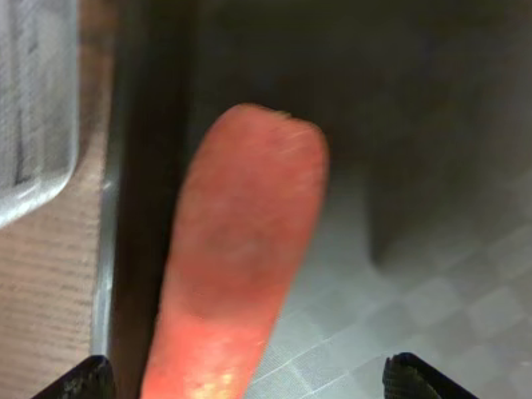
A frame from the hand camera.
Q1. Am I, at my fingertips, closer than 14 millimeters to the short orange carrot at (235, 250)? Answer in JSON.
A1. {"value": false}

